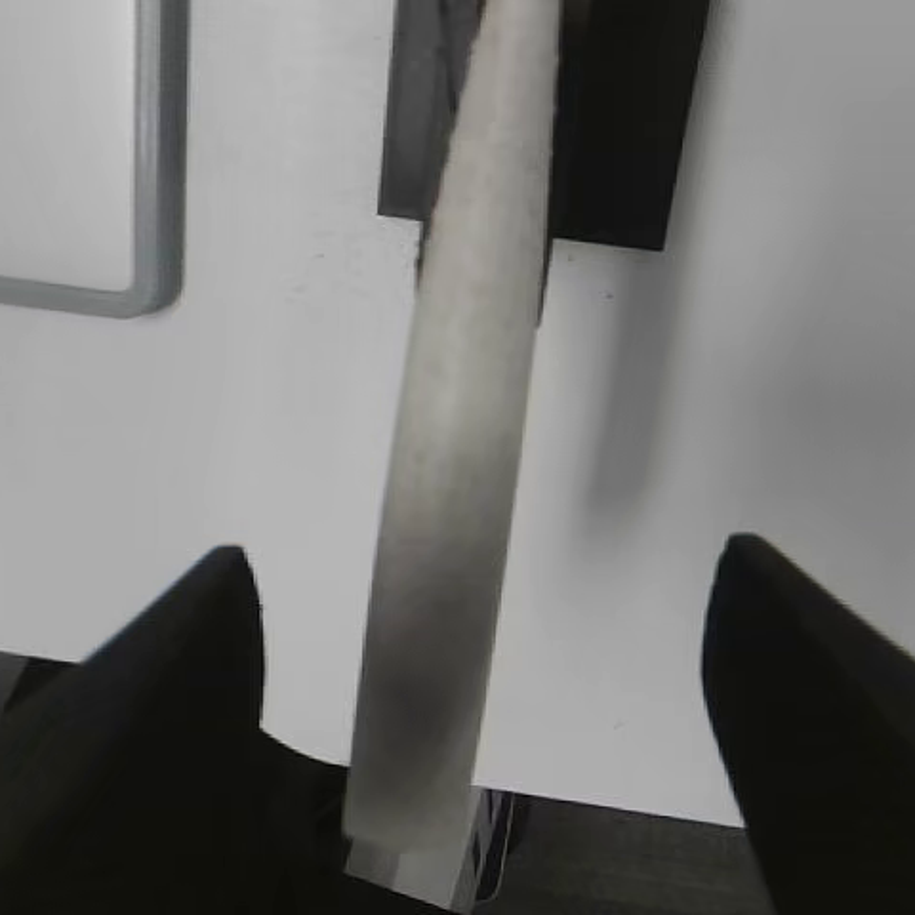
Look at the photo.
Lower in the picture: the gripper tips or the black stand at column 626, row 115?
the gripper tips
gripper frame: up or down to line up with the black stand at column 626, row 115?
up
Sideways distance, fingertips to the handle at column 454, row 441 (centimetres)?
0.4 left
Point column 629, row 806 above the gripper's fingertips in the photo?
no
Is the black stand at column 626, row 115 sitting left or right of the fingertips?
right
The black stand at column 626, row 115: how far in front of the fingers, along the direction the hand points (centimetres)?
15.1
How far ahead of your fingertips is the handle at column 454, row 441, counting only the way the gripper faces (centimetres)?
1.2
